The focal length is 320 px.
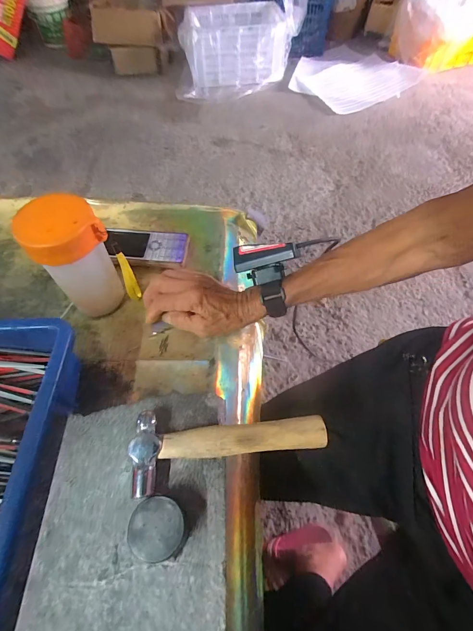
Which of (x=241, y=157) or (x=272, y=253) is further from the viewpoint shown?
(x=241, y=157)

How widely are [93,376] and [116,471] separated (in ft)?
0.388

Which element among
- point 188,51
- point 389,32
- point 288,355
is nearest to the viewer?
point 288,355

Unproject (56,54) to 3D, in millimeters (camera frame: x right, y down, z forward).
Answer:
(-1089, -1578, 1961)

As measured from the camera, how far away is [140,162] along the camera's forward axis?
1419 millimetres

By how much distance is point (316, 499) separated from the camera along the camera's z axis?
37.6 cm

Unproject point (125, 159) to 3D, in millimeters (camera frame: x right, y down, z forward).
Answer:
(-485, -681, 1420)

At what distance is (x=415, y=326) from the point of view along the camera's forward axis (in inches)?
39.51

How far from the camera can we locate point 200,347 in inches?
14.61

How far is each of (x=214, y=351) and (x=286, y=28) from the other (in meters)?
2.090

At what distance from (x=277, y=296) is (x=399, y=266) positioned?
125mm

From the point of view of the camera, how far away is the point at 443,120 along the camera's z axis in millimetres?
1606

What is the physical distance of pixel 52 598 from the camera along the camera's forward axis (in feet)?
0.688

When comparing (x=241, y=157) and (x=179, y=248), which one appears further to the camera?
(x=241, y=157)

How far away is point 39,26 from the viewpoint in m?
1.802

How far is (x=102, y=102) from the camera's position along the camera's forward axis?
1.656 m

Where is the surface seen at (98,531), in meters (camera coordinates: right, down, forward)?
(-0.097, 0.153, 0.229)

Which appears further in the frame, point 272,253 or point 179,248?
point 179,248

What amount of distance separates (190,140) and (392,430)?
154.8 centimetres

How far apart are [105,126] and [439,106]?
1694mm

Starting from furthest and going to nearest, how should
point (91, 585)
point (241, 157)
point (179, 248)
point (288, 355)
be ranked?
point (241, 157) → point (288, 355) → point (179, 248) → point (91, 585)

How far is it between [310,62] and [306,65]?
0.205 ft

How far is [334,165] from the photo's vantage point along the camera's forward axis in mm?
1442
